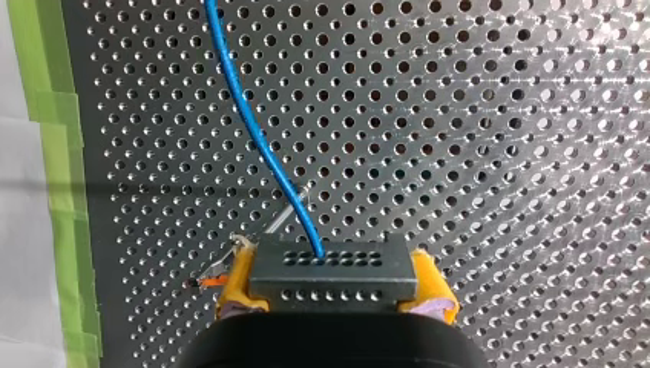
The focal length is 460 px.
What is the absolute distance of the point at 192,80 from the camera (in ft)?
1.21

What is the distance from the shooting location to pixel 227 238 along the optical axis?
40.2 cm

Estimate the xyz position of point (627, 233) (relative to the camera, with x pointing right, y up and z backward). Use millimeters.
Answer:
(220, -27, -339)

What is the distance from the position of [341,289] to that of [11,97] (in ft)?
1.38

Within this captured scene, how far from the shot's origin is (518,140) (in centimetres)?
33.5

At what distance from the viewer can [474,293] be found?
0.37 m

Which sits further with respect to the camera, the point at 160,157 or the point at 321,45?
the point at 160,157

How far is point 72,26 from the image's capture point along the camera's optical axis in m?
0.38

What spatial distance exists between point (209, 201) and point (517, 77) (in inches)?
10.22

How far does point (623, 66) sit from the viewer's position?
12.21 inches

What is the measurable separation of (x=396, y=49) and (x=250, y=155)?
0.460ft

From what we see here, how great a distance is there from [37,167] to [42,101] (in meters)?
0.06

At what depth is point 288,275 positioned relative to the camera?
11.1cm

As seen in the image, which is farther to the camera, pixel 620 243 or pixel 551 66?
pixel 620 243

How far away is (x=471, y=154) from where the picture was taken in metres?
0.34

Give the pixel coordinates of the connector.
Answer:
(333,267)

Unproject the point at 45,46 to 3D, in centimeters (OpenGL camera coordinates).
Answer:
(-23.4, 12.5, -38.5)

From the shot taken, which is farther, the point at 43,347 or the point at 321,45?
the point at 43,347
